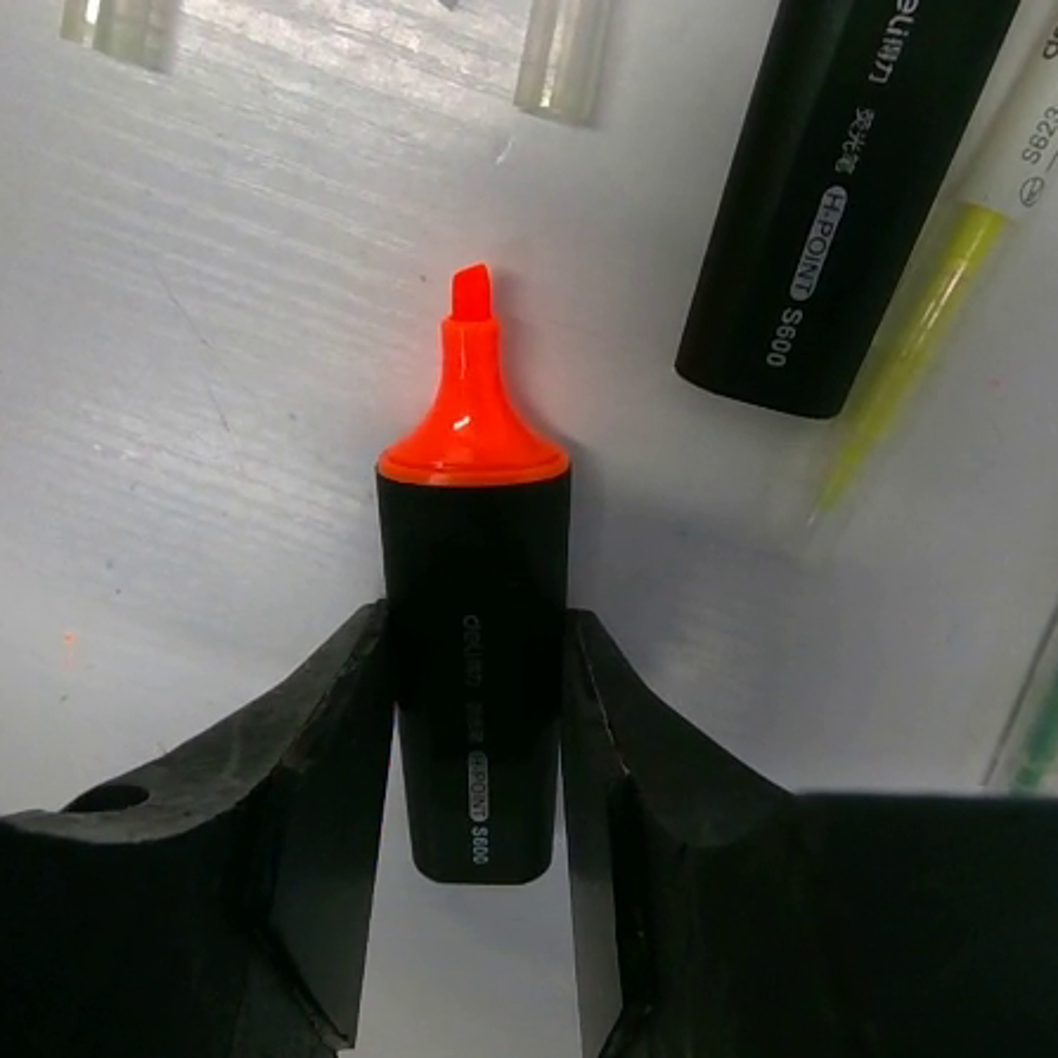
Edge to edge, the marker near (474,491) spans 2.6 cm.
